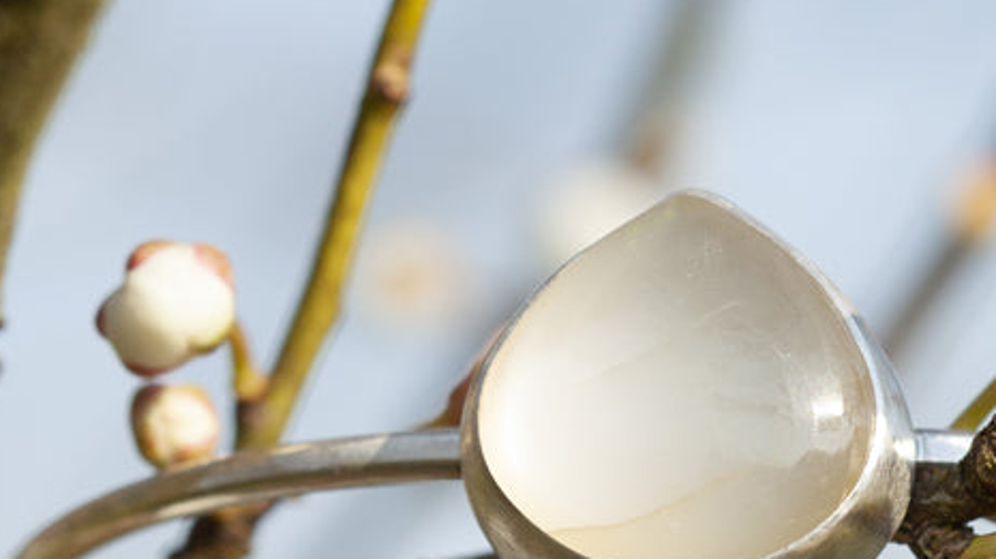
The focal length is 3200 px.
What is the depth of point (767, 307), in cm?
12.4
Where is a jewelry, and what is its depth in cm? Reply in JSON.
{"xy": [733, 482], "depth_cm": 12.3}
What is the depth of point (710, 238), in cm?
12.6
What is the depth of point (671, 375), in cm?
12.4
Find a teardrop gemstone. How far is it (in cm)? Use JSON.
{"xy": [680, 397], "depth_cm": 12.4}
